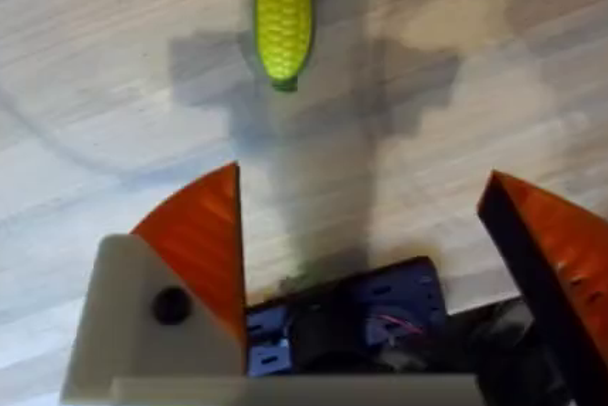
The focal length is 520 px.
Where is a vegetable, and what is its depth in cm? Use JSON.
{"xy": [284, 4], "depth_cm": 29.8}
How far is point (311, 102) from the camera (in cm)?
34.5
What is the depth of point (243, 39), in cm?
33.2
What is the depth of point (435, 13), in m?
0.326
